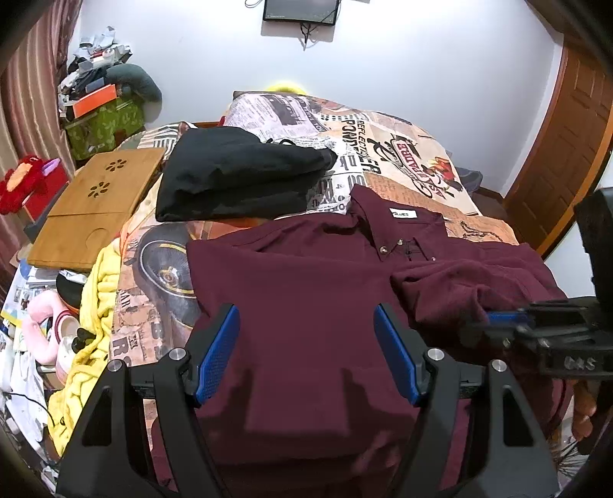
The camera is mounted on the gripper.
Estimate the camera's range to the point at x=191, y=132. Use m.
0.39 metres
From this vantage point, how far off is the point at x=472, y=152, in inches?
58 inches
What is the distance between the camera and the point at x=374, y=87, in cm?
120 centimetres
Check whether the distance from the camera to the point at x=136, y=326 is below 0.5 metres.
yes
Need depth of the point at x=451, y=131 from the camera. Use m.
1.37 metres
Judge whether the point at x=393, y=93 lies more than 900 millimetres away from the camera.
yes
